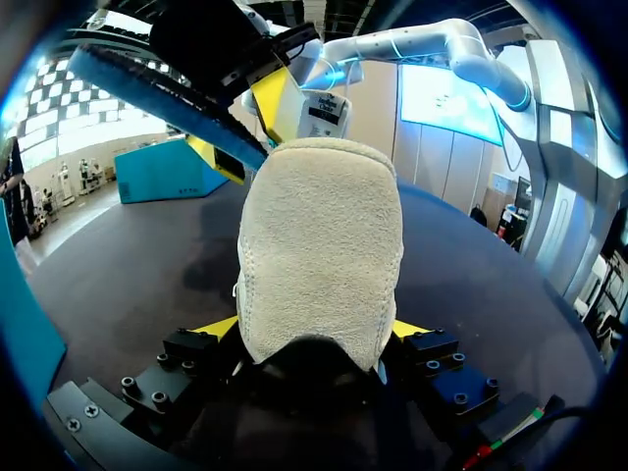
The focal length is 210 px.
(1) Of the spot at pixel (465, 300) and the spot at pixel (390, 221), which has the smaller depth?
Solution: spot at pixel (390, 221)
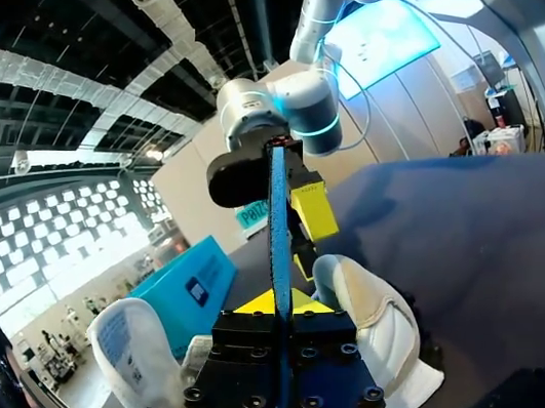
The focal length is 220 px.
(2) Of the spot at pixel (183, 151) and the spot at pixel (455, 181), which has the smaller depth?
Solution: spot at pixel (455, 181)
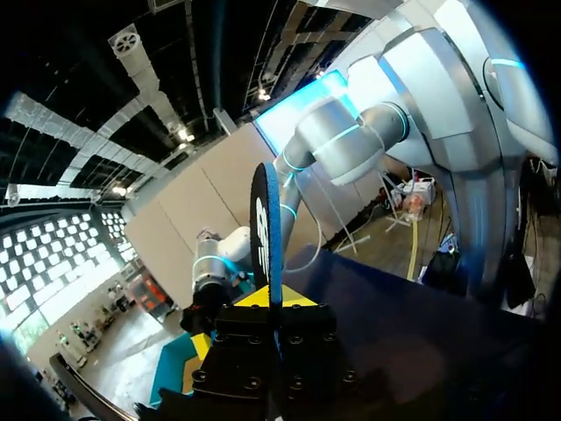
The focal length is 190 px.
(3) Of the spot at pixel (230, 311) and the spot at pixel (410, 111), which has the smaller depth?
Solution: spot at pixel (230, 311)
